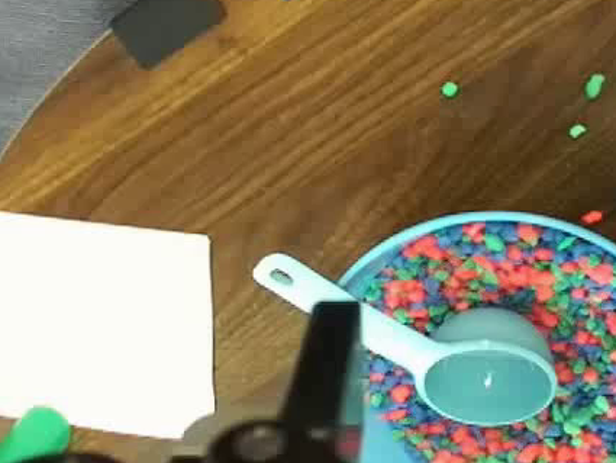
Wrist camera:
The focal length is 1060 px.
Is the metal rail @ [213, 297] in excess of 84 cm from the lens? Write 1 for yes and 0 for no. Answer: Not in frame
Not the pixel distance, the real one: how far is the spot at [35, 279] from the light-blue scoop @ [487, 372]? A rough figure will do. Answer: ~25 cm
